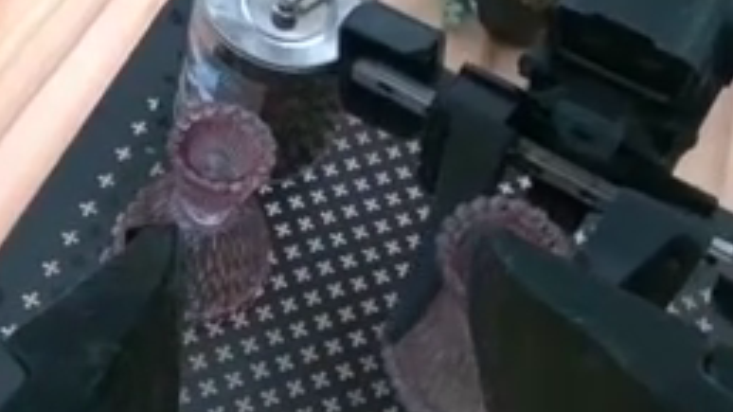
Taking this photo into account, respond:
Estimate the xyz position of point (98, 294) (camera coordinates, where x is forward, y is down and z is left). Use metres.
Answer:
(0.084, 0.008, 0.025)

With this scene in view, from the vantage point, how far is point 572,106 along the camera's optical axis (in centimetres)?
30.3

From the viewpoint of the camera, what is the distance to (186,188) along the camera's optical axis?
0.344 m

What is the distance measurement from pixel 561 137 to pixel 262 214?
15.2 centimetres

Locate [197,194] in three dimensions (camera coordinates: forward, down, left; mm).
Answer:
(345, -5, 65)

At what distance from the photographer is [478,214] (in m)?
0.287

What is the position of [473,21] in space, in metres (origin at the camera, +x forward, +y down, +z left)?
(0.682, -0.137, -0.076)

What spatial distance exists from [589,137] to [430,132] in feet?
0.169

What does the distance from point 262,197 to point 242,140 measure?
3.09 inches

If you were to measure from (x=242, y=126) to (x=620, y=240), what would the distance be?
139 mm

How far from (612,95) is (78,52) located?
15.64 inches

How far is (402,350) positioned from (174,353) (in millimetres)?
209

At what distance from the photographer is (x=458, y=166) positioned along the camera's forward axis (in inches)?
12.05

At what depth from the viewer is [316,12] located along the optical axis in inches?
14.37

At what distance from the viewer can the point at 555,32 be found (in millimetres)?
298

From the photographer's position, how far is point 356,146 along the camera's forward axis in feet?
1.460

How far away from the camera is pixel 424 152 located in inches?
12.82

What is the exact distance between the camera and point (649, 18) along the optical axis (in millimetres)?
266
